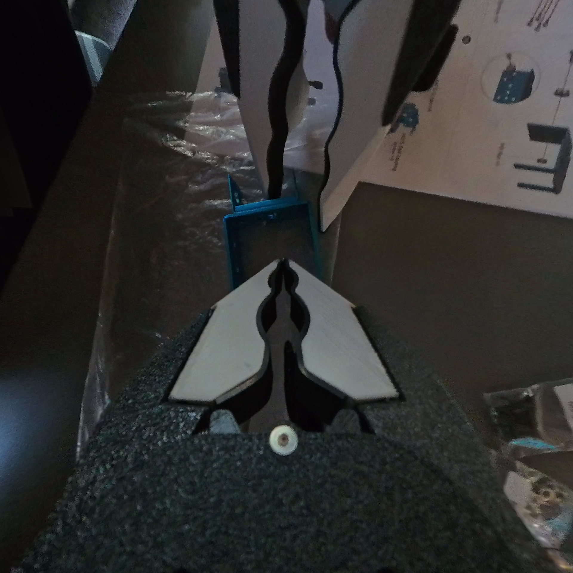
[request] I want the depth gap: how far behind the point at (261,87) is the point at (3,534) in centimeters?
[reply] 8.3 cm
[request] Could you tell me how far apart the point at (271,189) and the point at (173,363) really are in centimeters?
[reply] 11.4 cm
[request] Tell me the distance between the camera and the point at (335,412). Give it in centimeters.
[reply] 6.8 cm
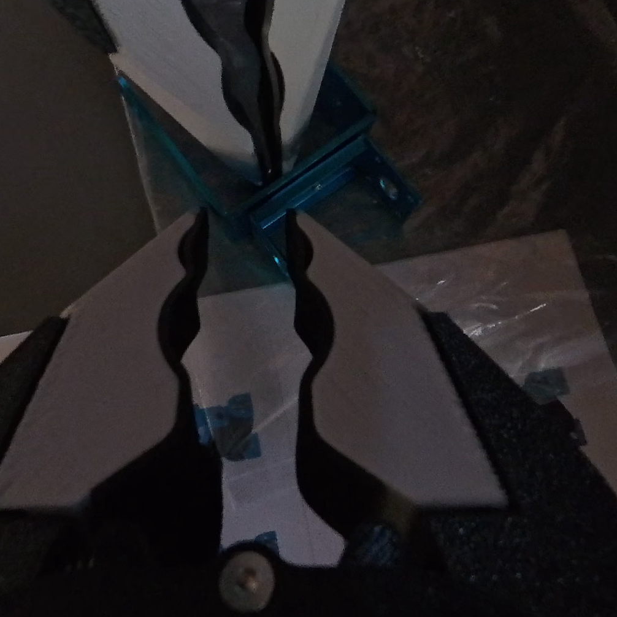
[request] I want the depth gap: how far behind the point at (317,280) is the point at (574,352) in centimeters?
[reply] 5.9 cm
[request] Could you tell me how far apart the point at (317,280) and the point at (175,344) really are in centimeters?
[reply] 3.2 cm
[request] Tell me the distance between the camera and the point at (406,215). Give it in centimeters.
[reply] 16.2 cm
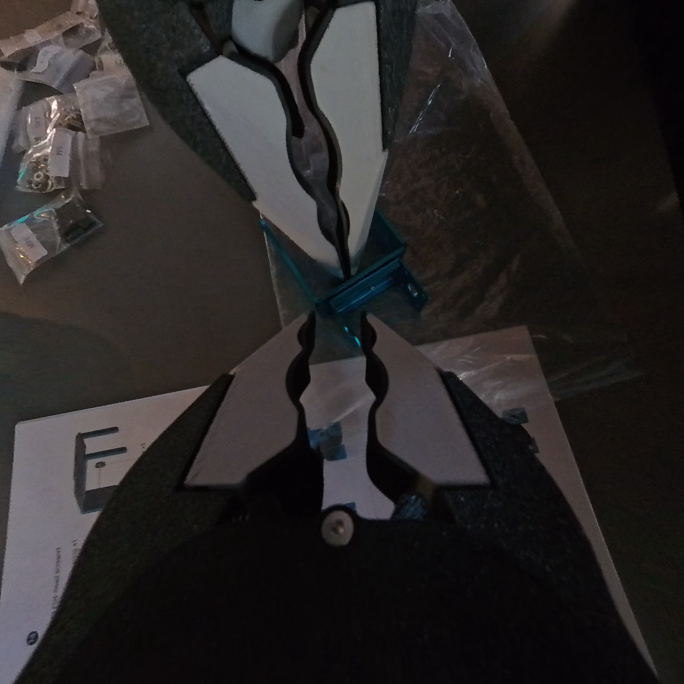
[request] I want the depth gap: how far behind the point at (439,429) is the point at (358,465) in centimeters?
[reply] 7.1 cm
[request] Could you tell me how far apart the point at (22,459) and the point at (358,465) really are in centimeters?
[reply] 18.0 cm
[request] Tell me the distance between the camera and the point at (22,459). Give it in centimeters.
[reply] 15.4 cm
